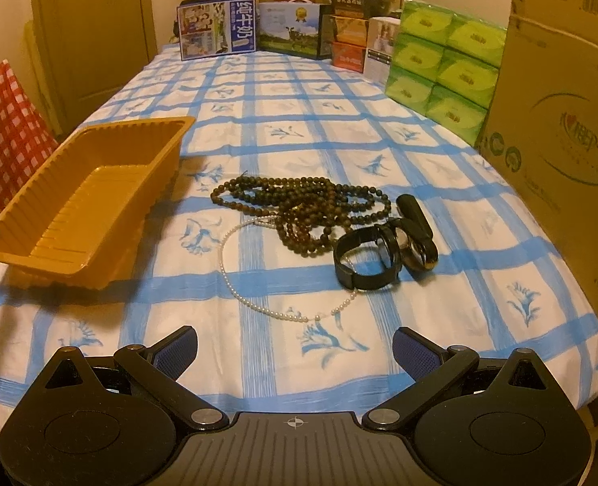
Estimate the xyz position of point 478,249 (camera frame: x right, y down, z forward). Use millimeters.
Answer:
(199, 5, 292)

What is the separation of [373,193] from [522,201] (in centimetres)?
24.8

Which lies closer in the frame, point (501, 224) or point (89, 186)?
point (501, 224)

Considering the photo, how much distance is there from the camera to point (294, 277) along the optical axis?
0.265 metres

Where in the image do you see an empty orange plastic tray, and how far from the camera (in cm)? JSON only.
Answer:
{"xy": [81, 203], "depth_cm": 33.0}

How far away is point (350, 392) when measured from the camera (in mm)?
191

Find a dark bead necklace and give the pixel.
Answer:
[295,199]

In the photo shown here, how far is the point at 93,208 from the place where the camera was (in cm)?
32.4

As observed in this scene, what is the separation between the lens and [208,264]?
27.2cm

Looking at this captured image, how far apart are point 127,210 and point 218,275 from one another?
0.348 feet

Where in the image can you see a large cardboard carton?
(558, 138)

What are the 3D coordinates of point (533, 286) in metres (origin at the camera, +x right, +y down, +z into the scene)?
(0.255, 0.044, 0.253)

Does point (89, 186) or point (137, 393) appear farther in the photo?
point (89, 186)

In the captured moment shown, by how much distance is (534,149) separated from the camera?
32.0cm

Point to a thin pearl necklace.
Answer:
(231, 276)

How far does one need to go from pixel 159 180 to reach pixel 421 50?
0.550 meters

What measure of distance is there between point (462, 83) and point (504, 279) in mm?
388

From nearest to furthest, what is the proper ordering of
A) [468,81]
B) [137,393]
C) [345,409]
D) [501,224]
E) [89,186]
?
[137,393] < [345,409] < [501,224] < [89,186] < [468,81]

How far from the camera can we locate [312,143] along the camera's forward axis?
1.423 feet

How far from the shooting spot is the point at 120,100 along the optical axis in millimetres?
621

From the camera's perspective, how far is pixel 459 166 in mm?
411
